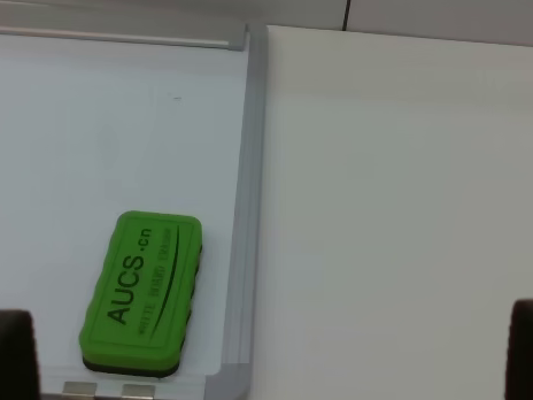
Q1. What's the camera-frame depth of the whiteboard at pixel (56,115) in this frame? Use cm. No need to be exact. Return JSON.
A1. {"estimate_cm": 55}

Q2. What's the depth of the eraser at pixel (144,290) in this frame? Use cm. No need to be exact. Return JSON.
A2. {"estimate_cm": 42}

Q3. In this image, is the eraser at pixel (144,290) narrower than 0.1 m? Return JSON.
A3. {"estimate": true}

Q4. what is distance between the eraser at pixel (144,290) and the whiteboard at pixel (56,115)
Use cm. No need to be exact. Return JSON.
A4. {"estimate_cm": 19}

